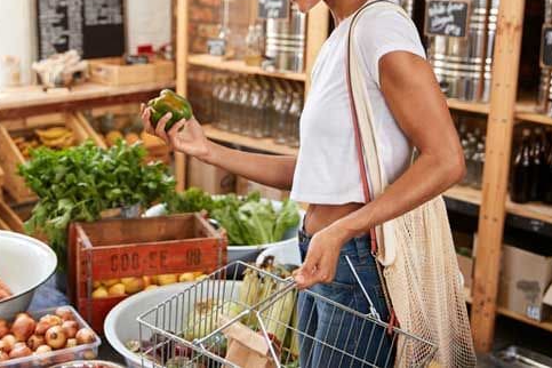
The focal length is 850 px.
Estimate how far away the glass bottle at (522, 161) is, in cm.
351.0
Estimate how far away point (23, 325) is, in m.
1.922
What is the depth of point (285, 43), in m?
4.164
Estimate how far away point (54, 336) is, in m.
1.879
